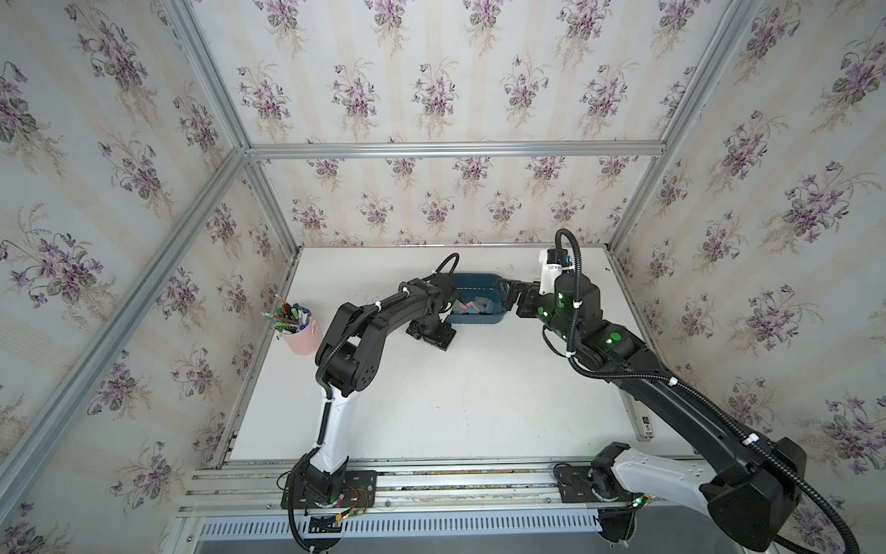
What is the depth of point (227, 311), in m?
0.899
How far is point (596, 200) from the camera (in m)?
1.121
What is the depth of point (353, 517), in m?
0.695
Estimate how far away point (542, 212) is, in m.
1.176
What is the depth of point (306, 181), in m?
1.045
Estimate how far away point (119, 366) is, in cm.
59.9
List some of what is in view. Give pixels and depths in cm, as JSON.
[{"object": "aluminium mounting rail", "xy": [245, 487], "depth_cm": 75.1}, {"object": "coloured pens in cup", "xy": [289, 318], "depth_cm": 90.2}, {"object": "white slotted cable duct", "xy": [212, 528], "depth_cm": 69.5}]
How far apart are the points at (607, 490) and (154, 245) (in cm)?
101.8
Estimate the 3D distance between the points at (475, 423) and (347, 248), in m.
0.755
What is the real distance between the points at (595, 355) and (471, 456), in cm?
43.3
